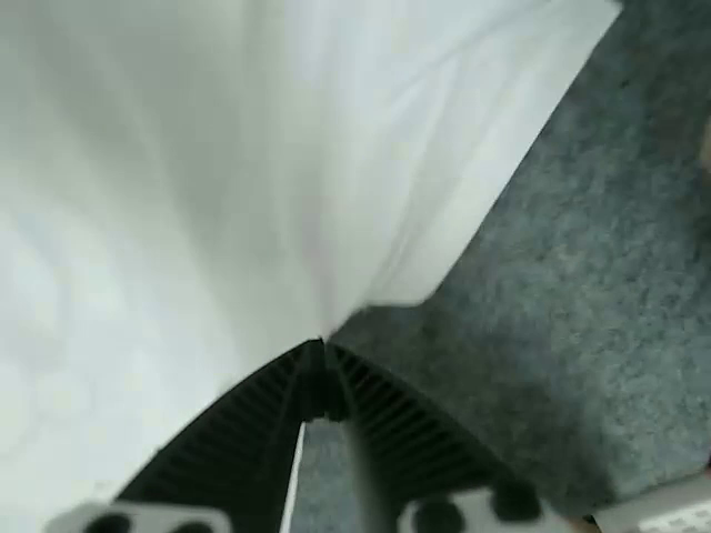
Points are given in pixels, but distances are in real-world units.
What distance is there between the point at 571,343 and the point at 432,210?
0.271 feet

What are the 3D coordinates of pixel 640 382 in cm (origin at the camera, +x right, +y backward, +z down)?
(11.6, -19.9, 4.7)

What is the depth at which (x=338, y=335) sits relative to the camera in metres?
0.173

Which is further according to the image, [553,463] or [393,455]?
[553,463]

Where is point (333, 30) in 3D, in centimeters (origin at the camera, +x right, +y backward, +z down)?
(-0.3, -12.6, -5.8)

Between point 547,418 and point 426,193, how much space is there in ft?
0.371

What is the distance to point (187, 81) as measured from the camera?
0.430 feet

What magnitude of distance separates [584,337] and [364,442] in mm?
127

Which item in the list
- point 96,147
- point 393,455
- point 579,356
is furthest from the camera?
point 579,356

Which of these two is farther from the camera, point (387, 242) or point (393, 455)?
point (387, 242)

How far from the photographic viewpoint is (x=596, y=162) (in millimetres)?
151

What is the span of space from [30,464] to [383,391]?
0.181 metres

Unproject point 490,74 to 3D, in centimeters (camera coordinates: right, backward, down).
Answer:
(3.8, -13.5, -5.0)

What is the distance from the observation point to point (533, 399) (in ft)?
0.658

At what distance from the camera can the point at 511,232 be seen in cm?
16.3

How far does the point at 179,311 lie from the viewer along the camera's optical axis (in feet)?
0.538

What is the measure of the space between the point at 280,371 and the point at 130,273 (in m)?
0.068

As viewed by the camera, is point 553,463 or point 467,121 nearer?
point 467,121

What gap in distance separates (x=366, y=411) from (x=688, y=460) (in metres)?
0.179

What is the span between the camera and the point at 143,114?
0.134 metres

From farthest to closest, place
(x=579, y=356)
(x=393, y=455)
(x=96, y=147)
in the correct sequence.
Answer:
(x=579, y=356) → (x=96, y=147) → (x=393, y=455)

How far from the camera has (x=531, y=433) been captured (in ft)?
0.677

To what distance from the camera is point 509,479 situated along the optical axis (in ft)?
0.273
